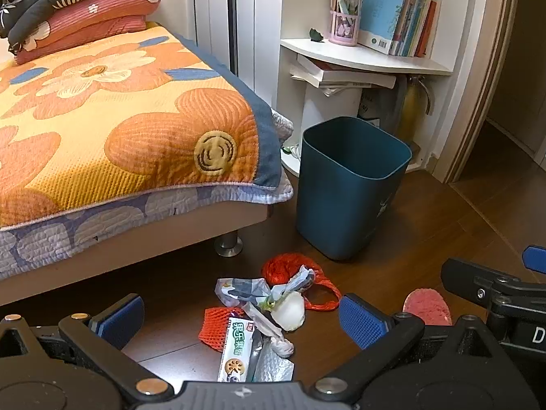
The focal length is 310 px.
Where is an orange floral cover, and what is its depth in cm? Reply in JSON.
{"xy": [82, 127], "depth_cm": 45.6}
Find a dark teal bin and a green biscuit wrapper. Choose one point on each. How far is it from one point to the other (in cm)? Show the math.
Dark teal bin: at (351, 184), depth ≈ 56.7 cm
Green biscuit wrapper: at (235, 353), depth ≈ 54.5 cm
Gap in the image plane ≈ 38.6 cm
Depth gap = 56.7 - 54.5 = 2.2 cm
Distance = √(gap in the image plane² + depth gap²) = √(38.6² + 2.2²) = 38.7 cm
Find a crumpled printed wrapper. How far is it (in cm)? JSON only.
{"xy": [239, 288], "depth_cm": 64.0}
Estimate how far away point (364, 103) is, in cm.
90.6
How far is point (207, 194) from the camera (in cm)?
51.2
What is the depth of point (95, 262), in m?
0.51
